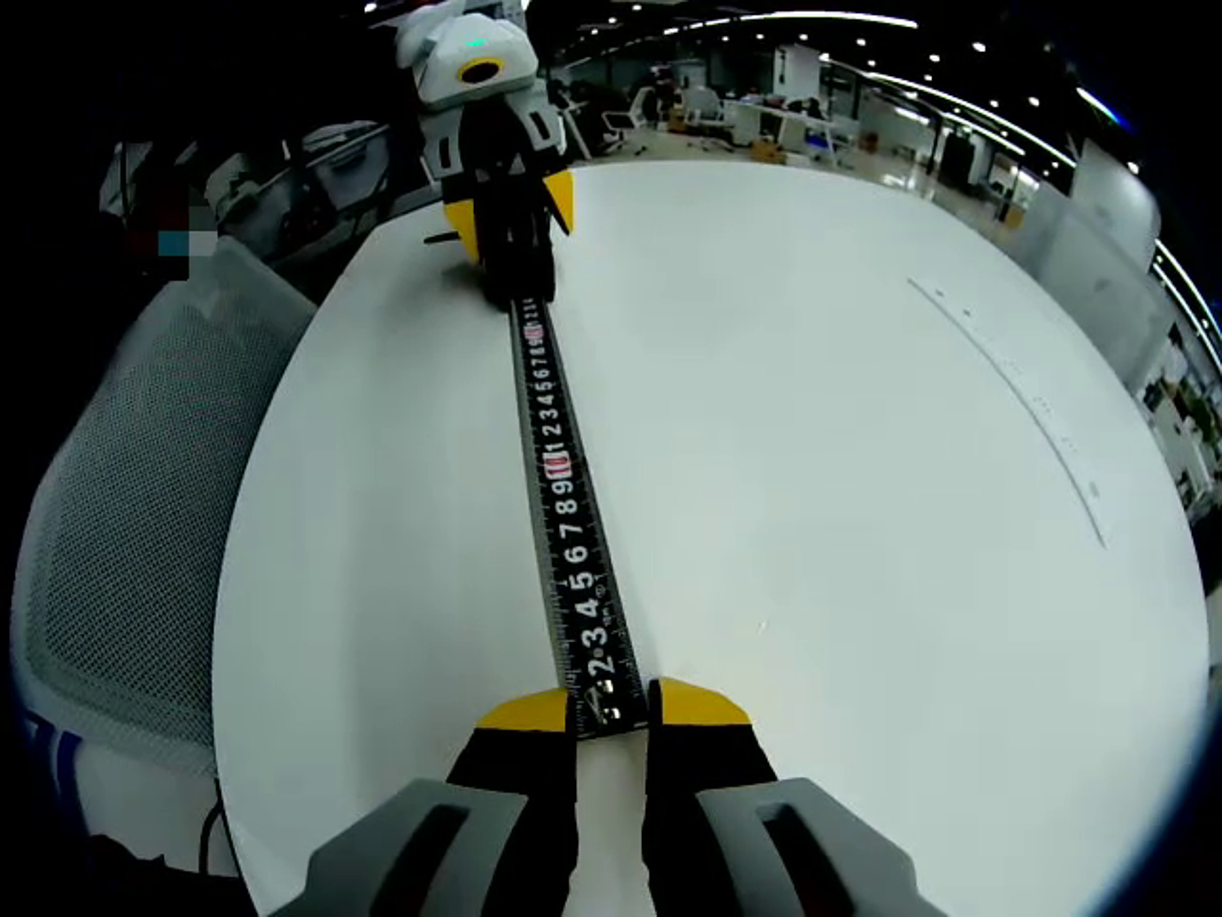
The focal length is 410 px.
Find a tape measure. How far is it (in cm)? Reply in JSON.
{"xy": [592, 644], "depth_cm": 12.4}
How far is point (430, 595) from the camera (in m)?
0.14
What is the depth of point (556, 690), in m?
0.10
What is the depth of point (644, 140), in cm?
291.4
